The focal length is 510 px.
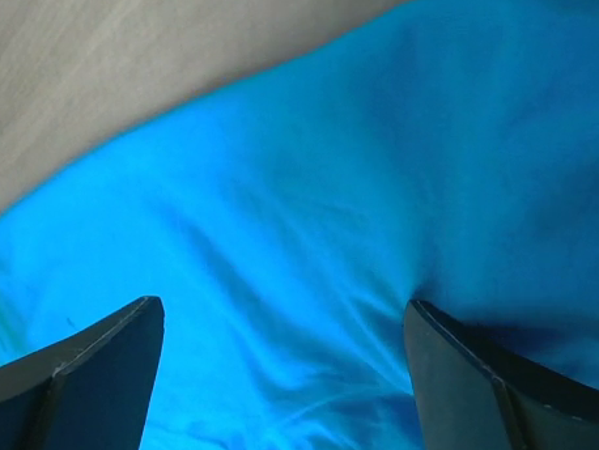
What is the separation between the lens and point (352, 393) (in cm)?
17.9

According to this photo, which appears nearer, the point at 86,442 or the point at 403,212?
the point at 86,442

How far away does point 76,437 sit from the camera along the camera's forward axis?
89 millimetres

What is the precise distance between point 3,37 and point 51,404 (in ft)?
0.636

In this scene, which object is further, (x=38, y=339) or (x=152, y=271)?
(x=38, y=339)

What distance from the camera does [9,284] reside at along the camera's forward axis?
1.166 ft

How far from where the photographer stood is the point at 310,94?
0.136m

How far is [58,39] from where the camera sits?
19.4 cm

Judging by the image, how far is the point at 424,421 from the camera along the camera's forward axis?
12.7 centimetres

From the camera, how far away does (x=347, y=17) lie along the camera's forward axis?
12.3cm

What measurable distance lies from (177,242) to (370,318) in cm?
8.6

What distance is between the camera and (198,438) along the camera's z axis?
0.923 feet

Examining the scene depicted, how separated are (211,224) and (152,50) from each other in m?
0.061

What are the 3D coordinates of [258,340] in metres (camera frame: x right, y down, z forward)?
(-0.016, 0.044, 0.193)

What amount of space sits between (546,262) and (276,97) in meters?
0.081

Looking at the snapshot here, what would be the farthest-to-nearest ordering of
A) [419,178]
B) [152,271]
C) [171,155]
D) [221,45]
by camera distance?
[152,271], [171,155], [221,45], [419,178]

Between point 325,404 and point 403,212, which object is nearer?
point 403,212

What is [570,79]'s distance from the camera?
98 mm

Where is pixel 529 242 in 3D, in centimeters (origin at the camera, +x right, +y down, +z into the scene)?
(5.2, 0.4, 11.8)

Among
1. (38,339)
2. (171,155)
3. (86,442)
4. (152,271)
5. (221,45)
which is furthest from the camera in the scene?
(38,339)

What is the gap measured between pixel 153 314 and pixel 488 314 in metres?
0.089

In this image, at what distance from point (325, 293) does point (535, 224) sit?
7.0cm

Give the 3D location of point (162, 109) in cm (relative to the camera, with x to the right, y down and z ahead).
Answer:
(-4.7, -4.0, 17.8)
